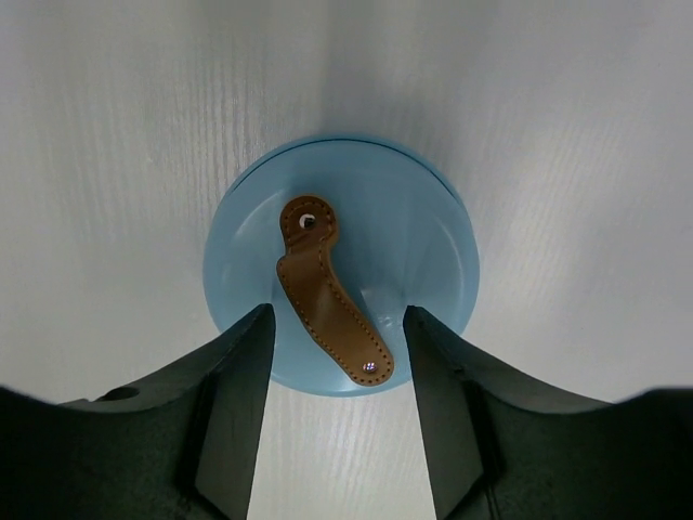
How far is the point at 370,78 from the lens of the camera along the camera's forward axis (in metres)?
0.145

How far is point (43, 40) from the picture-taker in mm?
140

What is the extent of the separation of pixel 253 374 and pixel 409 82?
4.29 inches

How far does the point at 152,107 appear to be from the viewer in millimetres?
149

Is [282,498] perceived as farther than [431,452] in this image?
Yes

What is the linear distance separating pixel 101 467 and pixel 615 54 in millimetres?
180

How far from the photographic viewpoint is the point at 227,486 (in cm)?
9.3

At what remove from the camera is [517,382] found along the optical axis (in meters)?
0.083

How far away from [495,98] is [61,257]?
0.181 m

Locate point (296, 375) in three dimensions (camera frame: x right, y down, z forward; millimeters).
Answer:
(-21, 45, 172)

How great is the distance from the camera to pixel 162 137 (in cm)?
15.3

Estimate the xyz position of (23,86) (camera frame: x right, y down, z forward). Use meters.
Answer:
(-0.113, -0.062, 0.145)

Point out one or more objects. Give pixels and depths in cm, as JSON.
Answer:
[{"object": "round blue lid", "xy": [342, 260], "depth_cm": 14.7}, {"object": "brown leather strap", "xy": [328, 289], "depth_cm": 14.4}]

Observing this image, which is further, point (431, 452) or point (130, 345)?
point (130, 345)

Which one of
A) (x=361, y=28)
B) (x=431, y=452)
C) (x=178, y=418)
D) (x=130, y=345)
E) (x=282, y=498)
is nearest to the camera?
(x=178, y=418)

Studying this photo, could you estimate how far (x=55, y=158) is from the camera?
15.6 cm

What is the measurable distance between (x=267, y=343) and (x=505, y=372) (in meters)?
0.077

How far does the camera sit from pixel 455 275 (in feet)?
0.507
